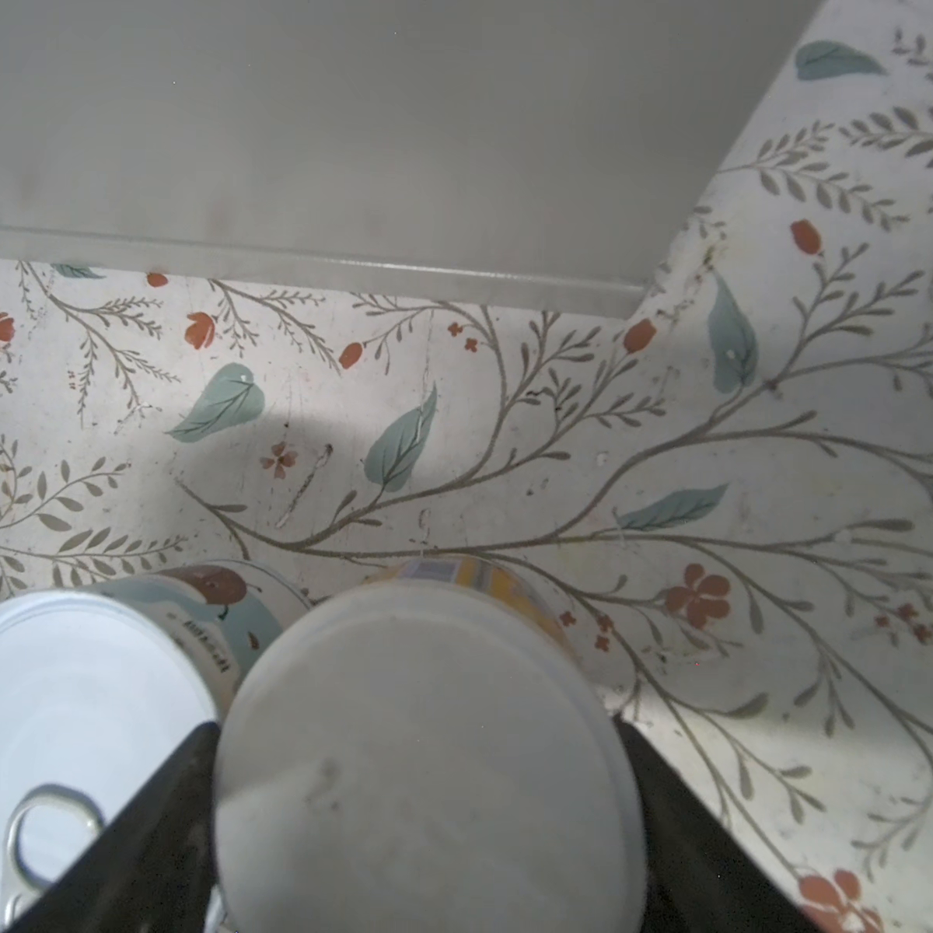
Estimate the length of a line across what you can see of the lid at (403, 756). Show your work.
Actual size ≈ 5.9 cm
Edge pixels: (218, 756), (625, 756)
Apparent size = 625 - 218 = 407 px
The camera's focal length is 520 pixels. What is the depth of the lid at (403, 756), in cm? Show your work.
Depth = focal length · actual size / apparent size = 520 · 5.9 / 407 = 7.5 cm
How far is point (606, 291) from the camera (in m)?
0.135
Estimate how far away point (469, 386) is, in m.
0.156
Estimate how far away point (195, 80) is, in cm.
8.4
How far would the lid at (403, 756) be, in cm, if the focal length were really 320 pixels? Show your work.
Depth = focal length · actual size / apparent size = 320 · 5.9 / 407 = 4.6 cm
